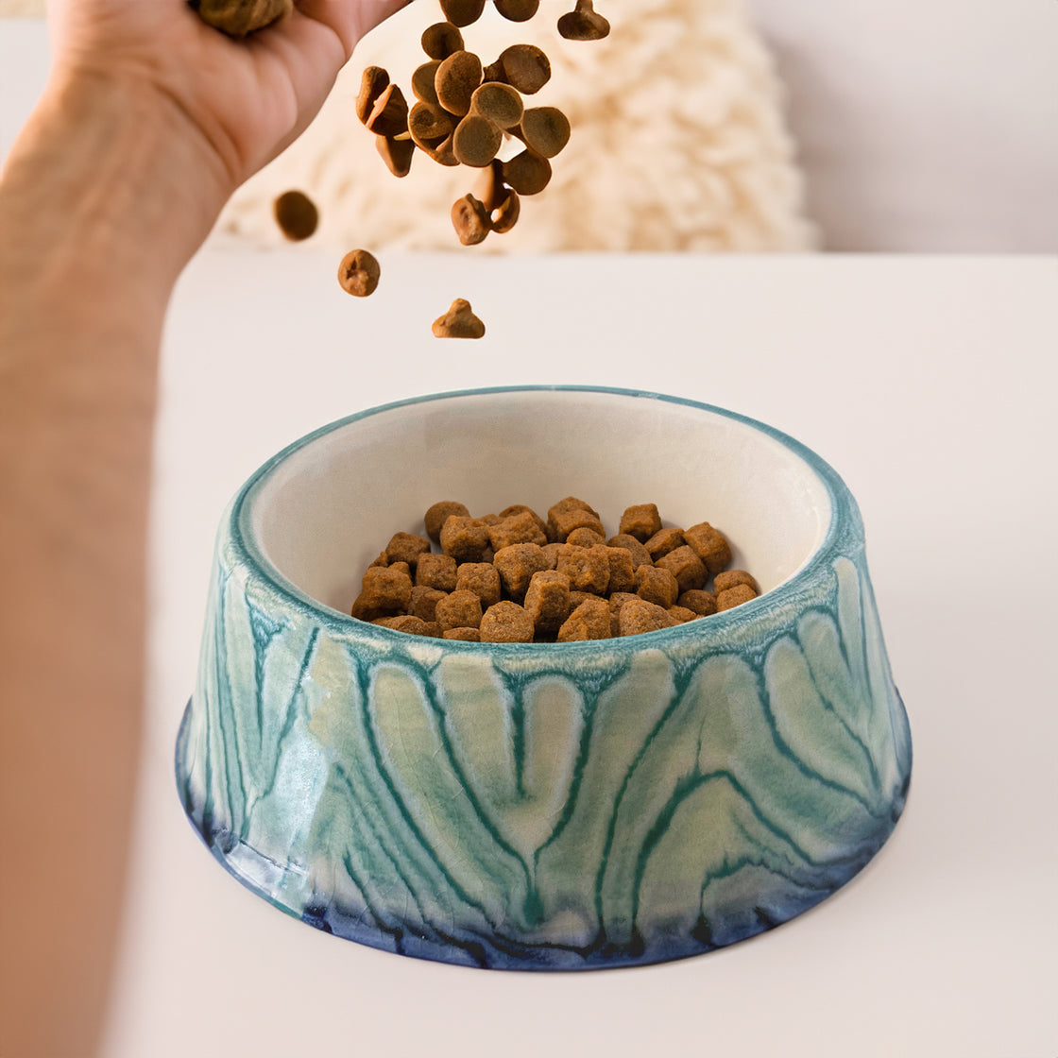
**Question:** What's the camera's distance to pixel [275, 819], in cm?
**Answer:** I'd say 45.3 cm.

**Question:** Depth comparison between the teal glazed bowl located at [557, 725] and the pile of kibble: which is farther?
**Answer:** My answer is the pile of kibble.

**Question:** Which is closer to where the photo was taken from, the bowl's teal lip or pixel [1049, 797]?
**Answer:** The bowl's teal lip is closest.

